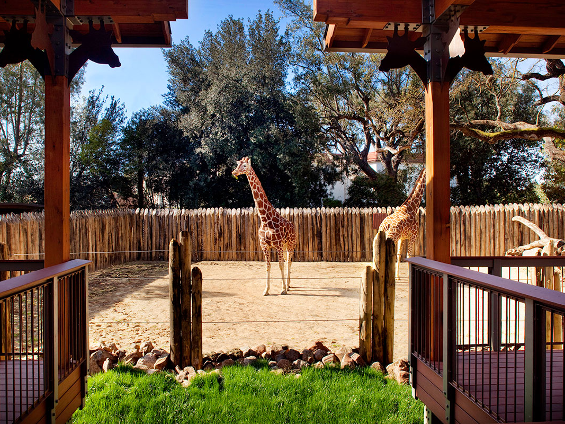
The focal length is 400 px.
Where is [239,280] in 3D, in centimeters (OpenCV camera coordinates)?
(-87, 139, 808)

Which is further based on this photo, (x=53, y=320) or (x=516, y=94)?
(x=516, y=94)

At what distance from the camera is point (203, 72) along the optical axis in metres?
15.6

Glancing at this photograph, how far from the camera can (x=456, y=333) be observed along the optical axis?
2369 millimetres

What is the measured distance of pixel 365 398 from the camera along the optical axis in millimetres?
3028

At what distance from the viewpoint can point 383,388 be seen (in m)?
3.22

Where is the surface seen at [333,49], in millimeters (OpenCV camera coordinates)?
(487, -1567, 3875)

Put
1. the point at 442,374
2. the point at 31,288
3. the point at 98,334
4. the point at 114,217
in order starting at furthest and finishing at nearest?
the point at 114,217 → the point at 98,334 → the point at 442,374 → the point at 31,288

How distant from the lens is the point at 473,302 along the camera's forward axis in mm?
6069

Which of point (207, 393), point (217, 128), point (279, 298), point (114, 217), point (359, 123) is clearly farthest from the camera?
point (359, 123)

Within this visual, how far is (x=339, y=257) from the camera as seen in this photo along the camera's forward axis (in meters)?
11.0

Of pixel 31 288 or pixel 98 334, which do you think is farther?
pixel 98 334

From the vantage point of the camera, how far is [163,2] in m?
3.19

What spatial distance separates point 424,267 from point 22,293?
2465 millimetres

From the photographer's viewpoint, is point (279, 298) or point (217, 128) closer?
point (279, 298)

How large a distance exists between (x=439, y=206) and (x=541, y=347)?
60.1 inches

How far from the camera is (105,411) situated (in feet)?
9.08

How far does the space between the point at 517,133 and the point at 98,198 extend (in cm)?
1396

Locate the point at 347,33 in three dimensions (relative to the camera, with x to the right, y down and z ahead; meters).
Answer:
(0.60, -1.67, 3.76)

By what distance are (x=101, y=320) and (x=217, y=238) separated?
5.97m

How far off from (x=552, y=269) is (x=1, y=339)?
5069 millimetres

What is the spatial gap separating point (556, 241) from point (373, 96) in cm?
1116

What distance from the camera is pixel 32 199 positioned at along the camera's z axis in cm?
1505
